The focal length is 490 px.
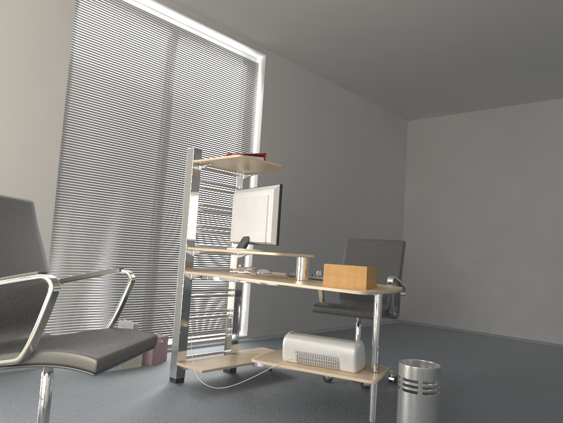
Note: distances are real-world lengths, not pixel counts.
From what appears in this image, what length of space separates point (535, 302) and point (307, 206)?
3.06 meters

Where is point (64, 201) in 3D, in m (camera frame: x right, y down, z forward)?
(-1.59, -0.07, 3.58)

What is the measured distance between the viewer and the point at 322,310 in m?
3.45

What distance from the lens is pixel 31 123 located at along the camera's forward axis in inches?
132

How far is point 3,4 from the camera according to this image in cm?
322

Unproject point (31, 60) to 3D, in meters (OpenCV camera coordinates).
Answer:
(-1.72, -1.04, 3.35)

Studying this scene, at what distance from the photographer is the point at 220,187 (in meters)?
4.70

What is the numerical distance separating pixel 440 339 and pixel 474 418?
2.98m

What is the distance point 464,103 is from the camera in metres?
6.40

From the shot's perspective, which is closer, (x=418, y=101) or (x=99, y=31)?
(x=99, y=31)

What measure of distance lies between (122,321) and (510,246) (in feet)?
15.9

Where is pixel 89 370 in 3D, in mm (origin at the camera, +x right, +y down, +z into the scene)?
(-585, 484, 1484)

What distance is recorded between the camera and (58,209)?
3.55 m

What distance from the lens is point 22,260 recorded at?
6.22 feet

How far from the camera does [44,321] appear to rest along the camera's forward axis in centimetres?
149

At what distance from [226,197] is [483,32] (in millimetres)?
2811

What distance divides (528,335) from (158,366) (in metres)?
4.60

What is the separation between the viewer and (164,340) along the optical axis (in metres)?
3.78

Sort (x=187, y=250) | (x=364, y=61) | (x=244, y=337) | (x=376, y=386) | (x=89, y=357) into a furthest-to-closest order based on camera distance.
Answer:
1. (x=364, y=61)
2. (x=244, y=337)
3. (x=187, y=250)
4. (x=376, y=386)
5. (x=89, y=357)

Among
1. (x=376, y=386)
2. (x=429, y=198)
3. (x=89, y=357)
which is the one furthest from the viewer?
(x=429, y=198)

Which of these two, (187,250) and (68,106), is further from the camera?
(68,106)

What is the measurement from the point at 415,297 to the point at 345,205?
1939 mm

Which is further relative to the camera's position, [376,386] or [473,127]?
[473,127]
